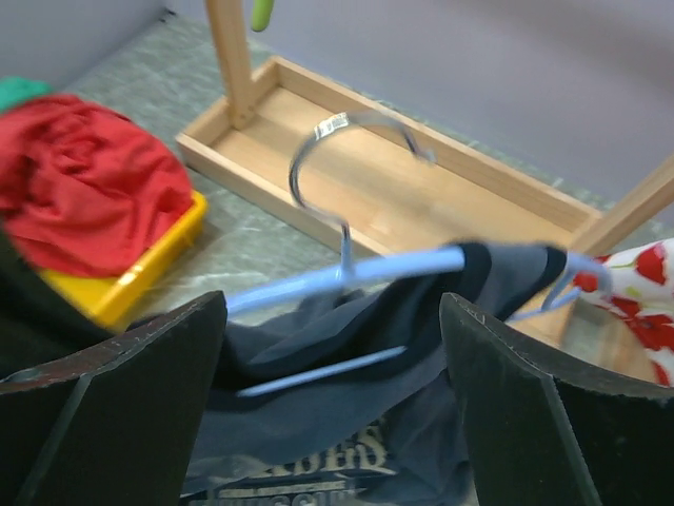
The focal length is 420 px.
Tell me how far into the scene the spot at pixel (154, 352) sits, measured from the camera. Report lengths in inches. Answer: Around 3.8 inches.
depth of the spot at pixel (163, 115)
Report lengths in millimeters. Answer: I'd say 672 millimeters.
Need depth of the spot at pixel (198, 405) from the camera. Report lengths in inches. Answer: Roughly 4.8 inches.
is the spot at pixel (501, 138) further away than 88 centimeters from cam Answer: No
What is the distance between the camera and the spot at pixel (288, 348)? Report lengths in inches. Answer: That's 11.1 inches.
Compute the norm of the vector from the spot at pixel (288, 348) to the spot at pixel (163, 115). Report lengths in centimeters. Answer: Somewhere around 54.9 centimeters.
